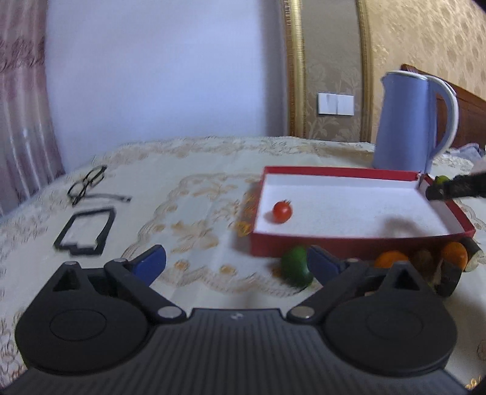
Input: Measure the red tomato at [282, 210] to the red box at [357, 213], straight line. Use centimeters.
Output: That's roughly 11.6 centimeters.
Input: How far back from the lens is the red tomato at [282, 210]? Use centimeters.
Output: Close to 28.3 centimeters.
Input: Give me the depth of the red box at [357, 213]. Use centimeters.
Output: 29.4 centimeters.
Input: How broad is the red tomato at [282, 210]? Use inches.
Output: Roughly 1.0 inches.
